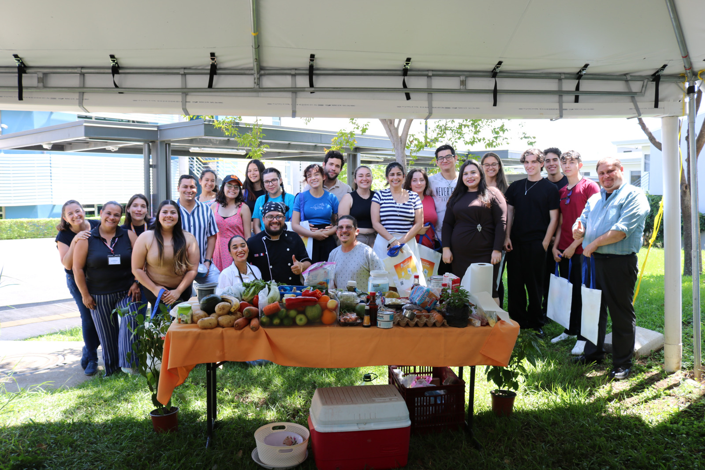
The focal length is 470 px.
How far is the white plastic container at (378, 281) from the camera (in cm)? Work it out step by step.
Endpoints: (383, 270), (383, 293)
True span ≈ 17.3 cm
Span in the image = 293 − 270 = 23 px
Depth = focal length × true span / span in the image = 470 × 17.3 / 23 = 353.5 cm
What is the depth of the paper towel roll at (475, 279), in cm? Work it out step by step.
Endpoints: (475, 262), (475, 293)
True span ≈ 22.6 cm
Span in the image = 293 − 262 = 31 px
Depth = focal length × true span / span in the image = 470 × 22.6 / 31 = 342.6 cm
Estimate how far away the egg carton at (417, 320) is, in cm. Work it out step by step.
Endpoints: (394, 319), (445, 319)
True span ≈ 31.8 cm
Span in the image = 445 − 394 = 51 px
Depth = focal length × true span / span in the image = 470 × 31.8 / 51 = 293.1 cm
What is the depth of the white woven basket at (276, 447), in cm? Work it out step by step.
Endpoints: (254, 436), (309, 436)
True span ≈ 33.0 cm
Span in the image = 309 − 254 = 55 px
Depth = focal length × true span / span in the image = 470 × 33.0 / 55 = 282.0 cm
